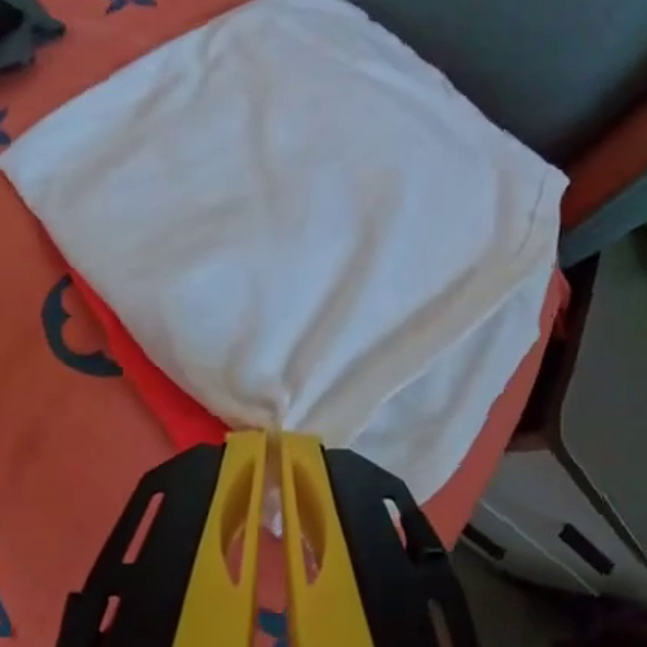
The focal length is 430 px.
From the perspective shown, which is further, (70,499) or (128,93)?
(128,93)

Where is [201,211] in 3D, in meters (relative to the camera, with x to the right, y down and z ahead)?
(-0.070, -0.068, 0.250)

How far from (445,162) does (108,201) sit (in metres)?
0.236

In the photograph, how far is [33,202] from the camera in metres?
0.240

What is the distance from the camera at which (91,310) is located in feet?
0.788

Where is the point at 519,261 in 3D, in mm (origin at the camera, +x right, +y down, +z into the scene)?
(137, -48, 295)

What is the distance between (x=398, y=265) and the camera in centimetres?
26.2

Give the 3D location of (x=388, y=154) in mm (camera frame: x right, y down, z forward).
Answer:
(48, -120, 304)

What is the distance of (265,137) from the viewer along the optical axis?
0.288 meters

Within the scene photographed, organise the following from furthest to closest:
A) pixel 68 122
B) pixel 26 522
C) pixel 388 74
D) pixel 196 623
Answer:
1. pixel 388 74
2. pixel 68 122
3. pixel 26 522
4. pixel 196 623

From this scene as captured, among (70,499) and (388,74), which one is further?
(388,74)

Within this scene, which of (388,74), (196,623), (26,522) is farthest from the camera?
(388,74)

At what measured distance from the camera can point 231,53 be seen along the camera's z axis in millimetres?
322

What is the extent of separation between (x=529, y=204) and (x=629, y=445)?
27.6cm

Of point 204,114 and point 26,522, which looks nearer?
point 26,522

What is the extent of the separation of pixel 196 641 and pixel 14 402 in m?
0.218

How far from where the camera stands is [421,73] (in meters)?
0.361

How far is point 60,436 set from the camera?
206 mm

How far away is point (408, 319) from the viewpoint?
0.249 m

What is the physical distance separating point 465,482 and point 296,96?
299mm

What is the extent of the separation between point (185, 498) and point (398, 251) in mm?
214

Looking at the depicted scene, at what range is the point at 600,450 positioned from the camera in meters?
0.376

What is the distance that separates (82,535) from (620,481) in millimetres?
481
